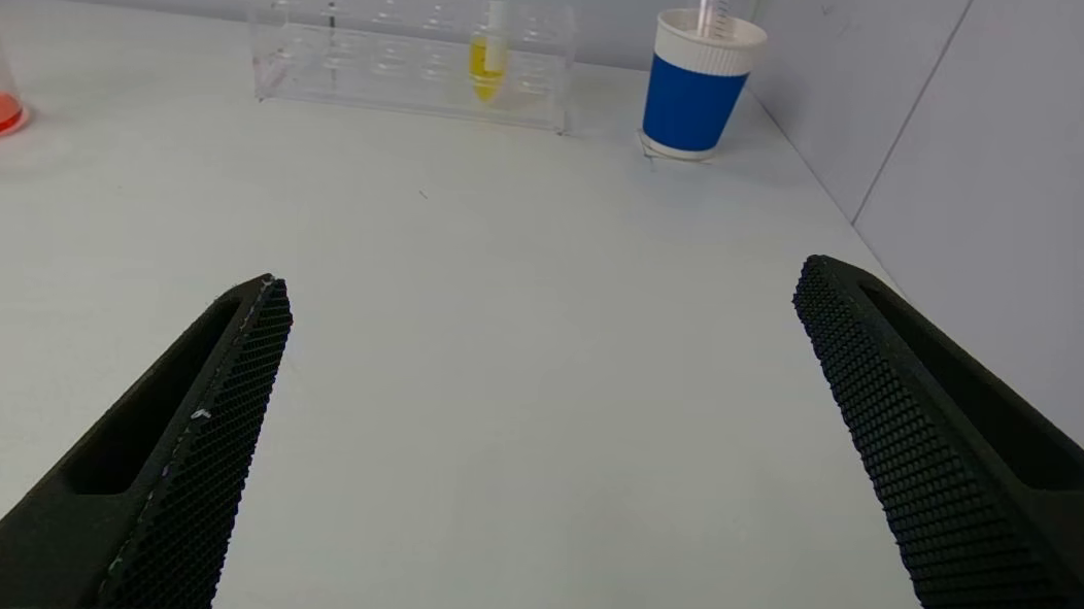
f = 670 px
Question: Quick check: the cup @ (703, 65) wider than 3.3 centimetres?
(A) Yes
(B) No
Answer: (A)

